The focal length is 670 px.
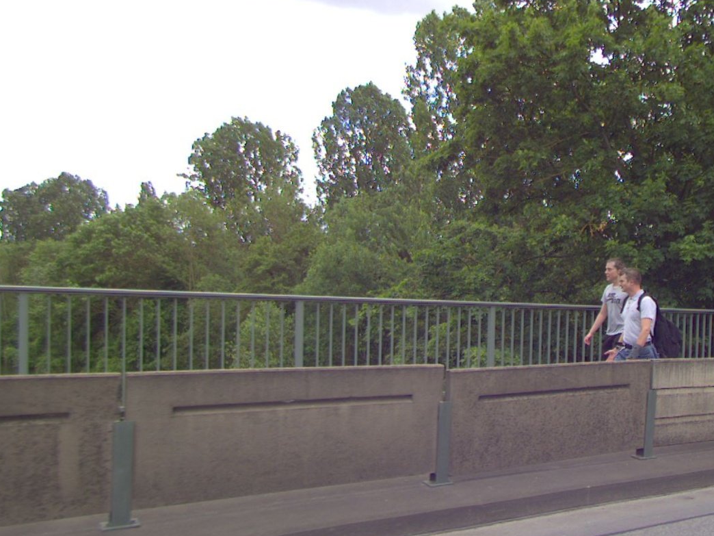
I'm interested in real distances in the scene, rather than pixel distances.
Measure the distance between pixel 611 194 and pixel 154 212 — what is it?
6188 centimetres

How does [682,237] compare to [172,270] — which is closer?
[682,237]

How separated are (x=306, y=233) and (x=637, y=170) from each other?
32.0 metres

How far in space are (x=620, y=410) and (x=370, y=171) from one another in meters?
72.4

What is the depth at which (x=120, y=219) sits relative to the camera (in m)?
71.9

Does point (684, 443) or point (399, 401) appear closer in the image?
point (399, 401)

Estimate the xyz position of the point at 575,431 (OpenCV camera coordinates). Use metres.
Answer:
(1.79, 1.29, 5.32)

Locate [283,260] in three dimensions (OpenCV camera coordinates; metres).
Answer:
(-4.45, -0.42, 42.67)

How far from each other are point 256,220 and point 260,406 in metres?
54.6

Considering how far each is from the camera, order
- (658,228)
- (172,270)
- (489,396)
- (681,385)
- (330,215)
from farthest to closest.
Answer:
(172,270) → (330,215) → (658,228) → (681,385) → (489,396)

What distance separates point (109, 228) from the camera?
67.1 meters

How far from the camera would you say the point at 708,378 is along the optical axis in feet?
19.7

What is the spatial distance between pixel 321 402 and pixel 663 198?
8534 millimetres

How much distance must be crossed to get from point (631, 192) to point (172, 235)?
55673mm

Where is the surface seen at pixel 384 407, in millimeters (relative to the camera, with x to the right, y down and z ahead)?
(187, 912, 4546)

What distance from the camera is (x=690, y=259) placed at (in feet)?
35.5

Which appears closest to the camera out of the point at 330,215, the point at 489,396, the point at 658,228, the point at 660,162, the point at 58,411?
the point at 58,411

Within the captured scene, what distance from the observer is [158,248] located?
67.9 m

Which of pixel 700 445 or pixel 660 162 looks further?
pixel 660 162

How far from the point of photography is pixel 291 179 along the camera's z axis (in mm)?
50748

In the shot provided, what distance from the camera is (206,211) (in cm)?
6177

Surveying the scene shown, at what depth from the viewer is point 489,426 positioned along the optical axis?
4.94 m

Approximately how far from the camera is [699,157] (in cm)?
1211
